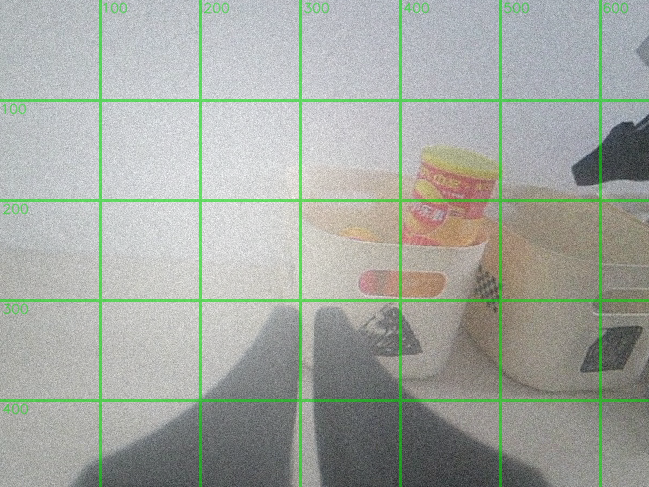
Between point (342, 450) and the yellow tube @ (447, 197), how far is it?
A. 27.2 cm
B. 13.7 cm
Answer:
A
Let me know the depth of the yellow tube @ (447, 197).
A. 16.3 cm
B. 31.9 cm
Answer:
B
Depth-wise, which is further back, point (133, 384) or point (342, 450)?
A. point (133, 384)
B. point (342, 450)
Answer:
A
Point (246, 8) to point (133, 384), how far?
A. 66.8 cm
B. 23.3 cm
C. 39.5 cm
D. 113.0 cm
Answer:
C
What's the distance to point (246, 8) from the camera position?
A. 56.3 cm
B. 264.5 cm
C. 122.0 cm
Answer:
A
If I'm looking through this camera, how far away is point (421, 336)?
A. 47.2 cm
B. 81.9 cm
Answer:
A
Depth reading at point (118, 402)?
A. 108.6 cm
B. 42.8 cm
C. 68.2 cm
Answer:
B
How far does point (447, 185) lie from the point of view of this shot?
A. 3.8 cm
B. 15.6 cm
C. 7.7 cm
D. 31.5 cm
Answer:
D
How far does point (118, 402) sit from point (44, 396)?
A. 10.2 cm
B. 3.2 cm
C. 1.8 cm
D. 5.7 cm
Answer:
D
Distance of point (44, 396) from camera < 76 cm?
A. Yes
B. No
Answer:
A
